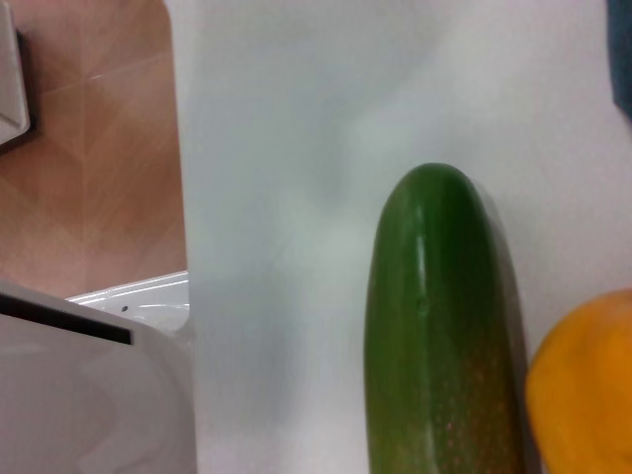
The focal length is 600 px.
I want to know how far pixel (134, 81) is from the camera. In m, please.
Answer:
1.33 m
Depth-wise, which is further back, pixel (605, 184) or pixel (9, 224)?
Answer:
Pixel (9, 224)
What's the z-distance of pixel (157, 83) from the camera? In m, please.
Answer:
1.31 m
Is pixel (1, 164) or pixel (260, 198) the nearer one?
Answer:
Pixel (260, 198)
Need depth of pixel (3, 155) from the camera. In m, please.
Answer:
1.42 m
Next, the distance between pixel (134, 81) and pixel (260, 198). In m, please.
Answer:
1.15 m
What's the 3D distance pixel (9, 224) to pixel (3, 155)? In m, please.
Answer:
0.17 m
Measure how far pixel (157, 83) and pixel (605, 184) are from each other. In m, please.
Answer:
1.20 m
